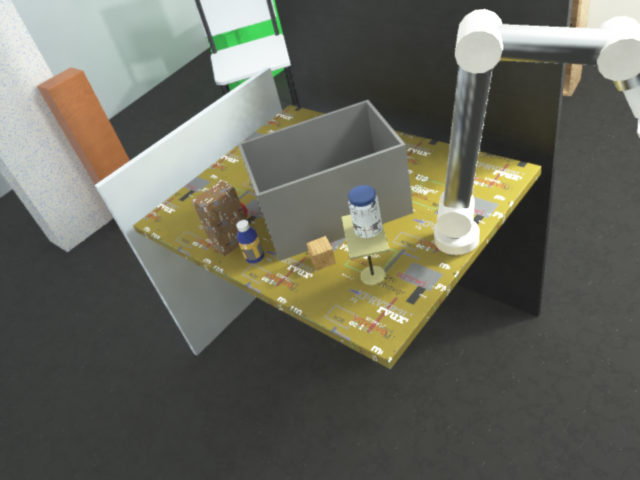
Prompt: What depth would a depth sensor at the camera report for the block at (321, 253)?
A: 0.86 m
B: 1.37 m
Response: B

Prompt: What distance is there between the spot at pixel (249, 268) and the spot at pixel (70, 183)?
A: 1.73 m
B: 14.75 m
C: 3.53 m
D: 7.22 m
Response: A

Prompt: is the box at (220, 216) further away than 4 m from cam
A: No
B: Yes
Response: A

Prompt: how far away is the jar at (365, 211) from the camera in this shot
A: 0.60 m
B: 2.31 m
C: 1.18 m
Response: C

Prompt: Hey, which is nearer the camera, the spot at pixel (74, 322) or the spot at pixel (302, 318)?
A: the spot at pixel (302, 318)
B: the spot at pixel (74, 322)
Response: A

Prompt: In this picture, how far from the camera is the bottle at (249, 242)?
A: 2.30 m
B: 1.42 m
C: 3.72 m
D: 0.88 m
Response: B

